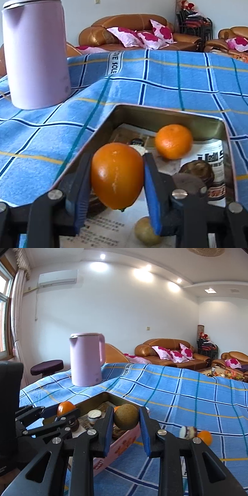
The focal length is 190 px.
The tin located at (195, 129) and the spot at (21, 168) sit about 23.3 cm from each other.
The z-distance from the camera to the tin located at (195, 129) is 24.4 cm.
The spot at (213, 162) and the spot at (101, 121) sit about 18.1 cm from each other.
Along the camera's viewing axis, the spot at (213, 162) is 21.1 cm out.
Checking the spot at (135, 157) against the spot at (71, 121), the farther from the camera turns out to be the spot at (71, 121).
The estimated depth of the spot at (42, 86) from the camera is 32.8 cm.
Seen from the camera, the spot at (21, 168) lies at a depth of 21.0 cm.
